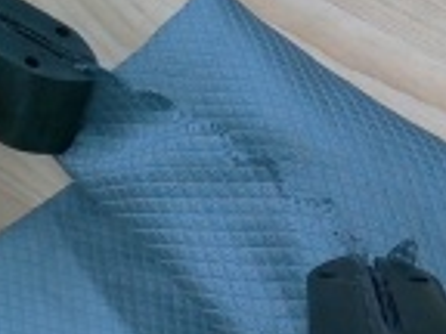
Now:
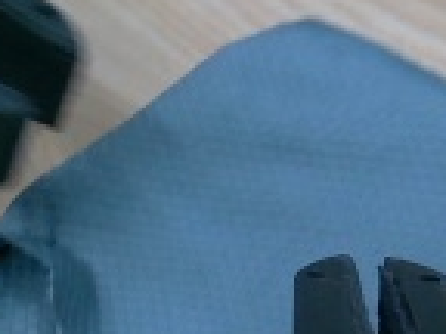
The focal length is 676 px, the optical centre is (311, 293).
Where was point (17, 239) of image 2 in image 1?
moved
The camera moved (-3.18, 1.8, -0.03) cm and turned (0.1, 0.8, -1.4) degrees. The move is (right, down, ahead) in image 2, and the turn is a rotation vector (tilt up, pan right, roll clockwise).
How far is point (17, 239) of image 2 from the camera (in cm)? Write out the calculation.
In image 1: it moved, so can't triangulate
Depth by eye ≈ 16.1 cm
